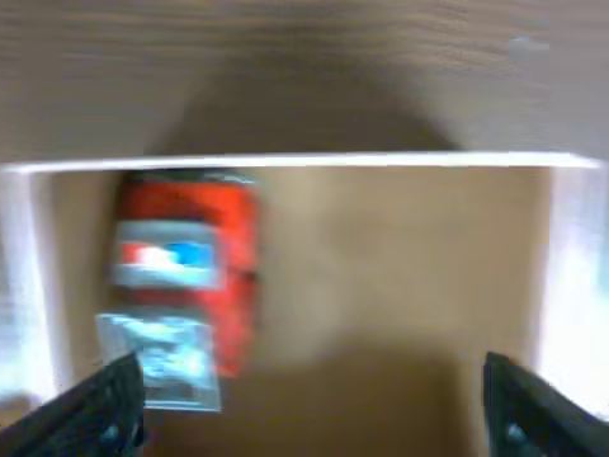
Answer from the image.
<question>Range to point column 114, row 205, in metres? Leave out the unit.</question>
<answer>0.236</answer>
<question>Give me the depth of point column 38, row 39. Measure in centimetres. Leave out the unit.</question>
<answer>22.2</answer>
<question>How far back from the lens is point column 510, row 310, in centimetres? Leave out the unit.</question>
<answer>24.1</answer>
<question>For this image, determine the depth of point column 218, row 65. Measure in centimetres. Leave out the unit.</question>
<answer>22.1</answer>
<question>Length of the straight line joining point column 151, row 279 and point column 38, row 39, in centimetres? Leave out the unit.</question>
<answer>15.8</answer>
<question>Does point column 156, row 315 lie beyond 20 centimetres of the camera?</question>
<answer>No.</answer>
